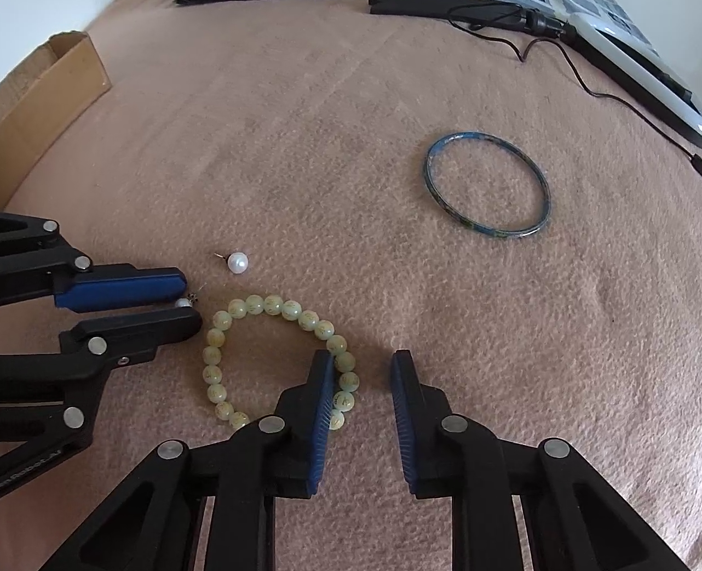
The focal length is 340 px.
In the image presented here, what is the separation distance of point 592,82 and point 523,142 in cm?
16.4

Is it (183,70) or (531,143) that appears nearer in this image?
(531,143)

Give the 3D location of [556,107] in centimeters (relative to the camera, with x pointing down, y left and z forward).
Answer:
(-12.9, -14.9, 18.7)

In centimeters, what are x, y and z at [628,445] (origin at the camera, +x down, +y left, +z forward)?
(7.5, -12.6, 10.2)

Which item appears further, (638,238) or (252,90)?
(252,90)

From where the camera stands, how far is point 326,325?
4.99 inches

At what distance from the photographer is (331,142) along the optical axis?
0.167 meters

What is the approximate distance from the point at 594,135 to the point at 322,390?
0.800 ft

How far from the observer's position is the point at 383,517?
101 mm

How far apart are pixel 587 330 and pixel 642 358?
0.040 m

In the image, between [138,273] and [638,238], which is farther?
[638,238]

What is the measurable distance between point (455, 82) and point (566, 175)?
0.098 meters

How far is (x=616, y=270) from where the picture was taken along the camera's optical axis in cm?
13.5

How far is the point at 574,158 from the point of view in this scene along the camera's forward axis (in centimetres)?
16.7

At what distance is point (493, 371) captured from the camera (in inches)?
4.72

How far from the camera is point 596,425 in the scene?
108 millimetres

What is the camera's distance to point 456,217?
14.5cm

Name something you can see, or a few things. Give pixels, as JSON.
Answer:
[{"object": "cardboard box", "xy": [24, 117]}, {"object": "pale green bead bracelet", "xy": [271, 358]}, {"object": "dark blue bangle", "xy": [488, 193]}]
